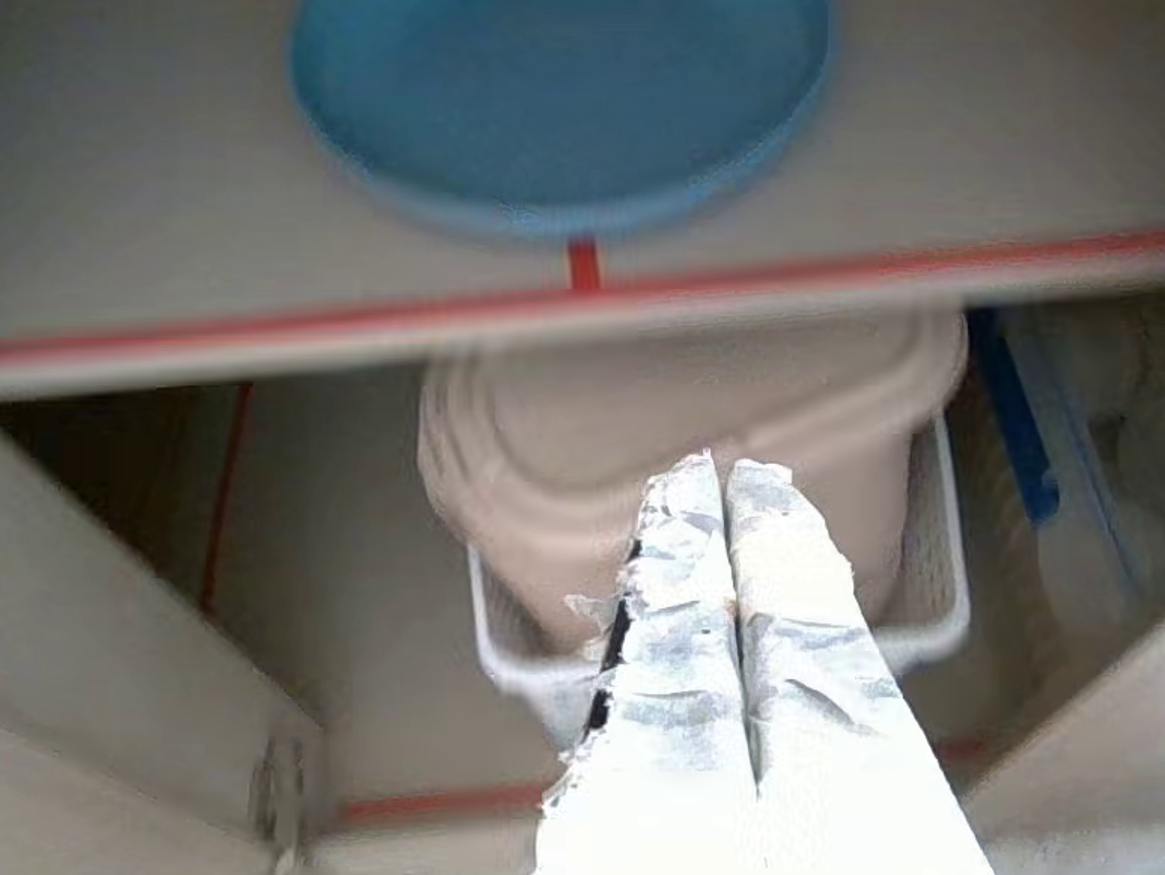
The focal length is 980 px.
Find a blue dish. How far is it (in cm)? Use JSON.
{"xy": [563, 106], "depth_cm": 36.5}
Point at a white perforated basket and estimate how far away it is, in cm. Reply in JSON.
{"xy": [939, 588], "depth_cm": 51.4}
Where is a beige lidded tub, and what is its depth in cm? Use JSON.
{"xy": [578, 454], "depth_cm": 41.8}
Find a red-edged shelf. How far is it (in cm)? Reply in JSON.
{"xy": [1030, 181], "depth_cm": 35.2}
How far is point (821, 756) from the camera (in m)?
0.077
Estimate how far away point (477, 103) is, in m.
0.366
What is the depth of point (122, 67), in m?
0.382
